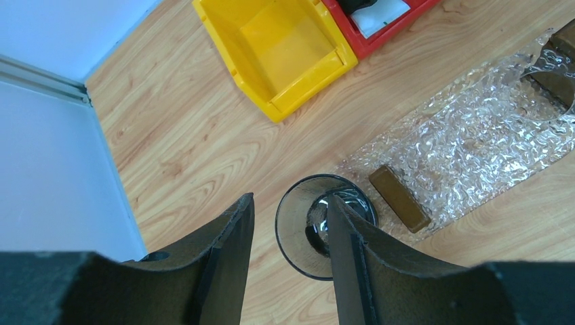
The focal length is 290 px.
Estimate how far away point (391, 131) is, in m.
0.33
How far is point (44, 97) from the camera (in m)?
0.53
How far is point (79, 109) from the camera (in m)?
0.58
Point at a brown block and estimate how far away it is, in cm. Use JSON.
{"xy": [386, 183], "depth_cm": 24.5}
